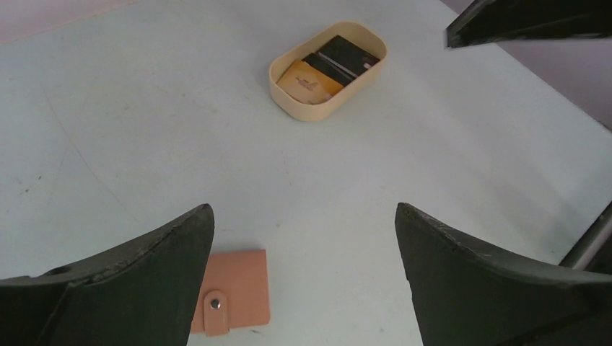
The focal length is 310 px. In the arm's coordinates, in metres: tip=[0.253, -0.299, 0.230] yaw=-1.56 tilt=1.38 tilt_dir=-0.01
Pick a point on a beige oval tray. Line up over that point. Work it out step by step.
Beige oval tray: at (351, 30)
Spot straight below the gripper: (282, 285)
Offset right in the picture ≈ 0.093 m
Offset up in the picture ≈ 0.381 m
Picture right, in the arm's axes = (cos(yaw), sin(yaw)) = (cos(-1.56), sin(-1.56)) = (0.011, -1.000)
Picture up, in the arm's axes = (-sin(yaw), cos(yaw)) = (1.000, 0.011)
Move = offset right · picture right + offset up · picture up = 0.093 · (0.011, -1.000) + 0.381 · (1.000, 0.011) = (0.382, -0.089) m
New position = tip + move = (0.253, -0.299) + (0.382, -0.089) = (0.635, -0.388) m
Length of the move = √(0.382² + (-0.089)²) = 0.392 m
Lined up already (within 0.02 m)? 0.392 ≥ 0.02, so no
